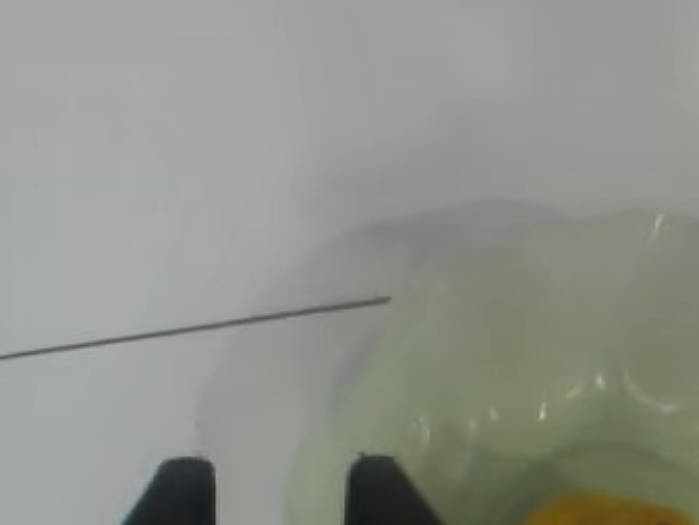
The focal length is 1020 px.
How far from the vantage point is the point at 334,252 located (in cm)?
37.6

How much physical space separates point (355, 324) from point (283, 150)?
76 millimetres

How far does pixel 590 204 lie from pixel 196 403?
0.539 ft

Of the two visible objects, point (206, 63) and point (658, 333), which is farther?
point (206, 63)

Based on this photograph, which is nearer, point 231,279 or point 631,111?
point 231,279

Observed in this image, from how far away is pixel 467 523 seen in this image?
1.087 feet

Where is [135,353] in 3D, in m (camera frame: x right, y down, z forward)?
(-0.075, 0.032, 0.353)

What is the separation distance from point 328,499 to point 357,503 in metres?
0.189

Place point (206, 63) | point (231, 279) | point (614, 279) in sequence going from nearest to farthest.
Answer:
1. point (614, 279)
2. point (231, 279)
3. point (206, 63)

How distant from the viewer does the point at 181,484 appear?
0.107 meters

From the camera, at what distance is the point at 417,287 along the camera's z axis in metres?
0.372

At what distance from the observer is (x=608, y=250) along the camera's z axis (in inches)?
12.85

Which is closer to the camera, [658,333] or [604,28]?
[658,333]

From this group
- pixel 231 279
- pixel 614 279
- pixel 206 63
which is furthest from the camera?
pixel 206 63

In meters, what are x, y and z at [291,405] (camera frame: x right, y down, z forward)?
(-0.020, 0.049, 0.350)

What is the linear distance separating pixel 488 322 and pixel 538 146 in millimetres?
105

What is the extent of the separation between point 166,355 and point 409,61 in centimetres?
15.5

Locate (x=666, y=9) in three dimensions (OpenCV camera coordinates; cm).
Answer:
(12.8, -10.3, 43.0)

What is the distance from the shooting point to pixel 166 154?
38.7 cm

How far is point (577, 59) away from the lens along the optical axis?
41.8cm

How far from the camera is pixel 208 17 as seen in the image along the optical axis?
0.414 metres

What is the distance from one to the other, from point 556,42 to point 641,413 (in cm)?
15.6

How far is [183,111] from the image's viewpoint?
0.395 metres
